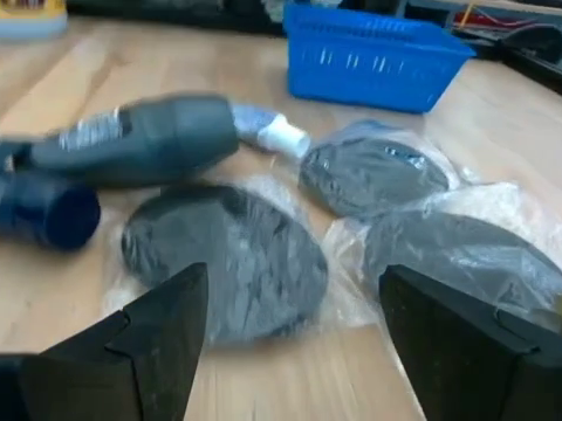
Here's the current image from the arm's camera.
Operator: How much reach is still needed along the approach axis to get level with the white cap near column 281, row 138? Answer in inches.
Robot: 5.6 inches
